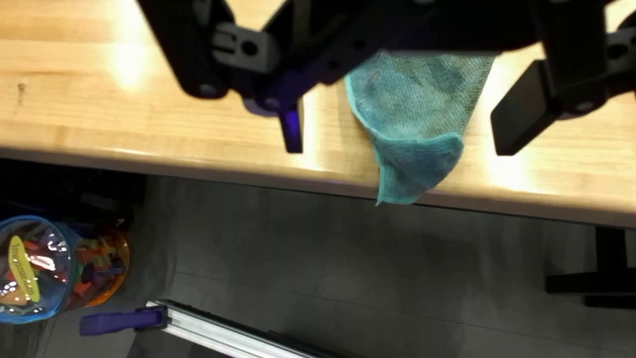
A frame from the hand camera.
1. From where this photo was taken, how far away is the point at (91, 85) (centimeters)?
24.6 cm
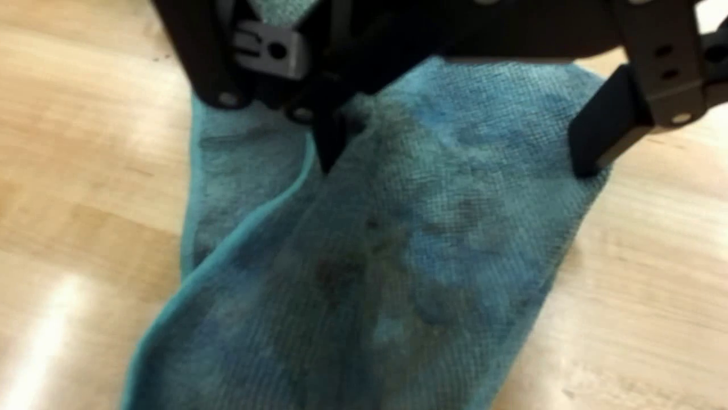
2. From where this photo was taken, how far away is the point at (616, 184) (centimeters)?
16.9 cm
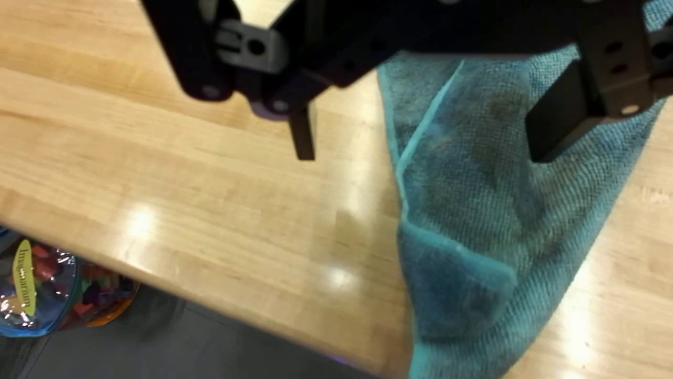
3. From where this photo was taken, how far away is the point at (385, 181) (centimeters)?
20.3 cm
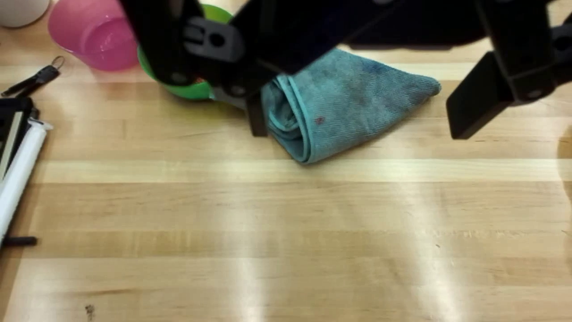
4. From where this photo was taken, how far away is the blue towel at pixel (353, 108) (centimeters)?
31.0 cm
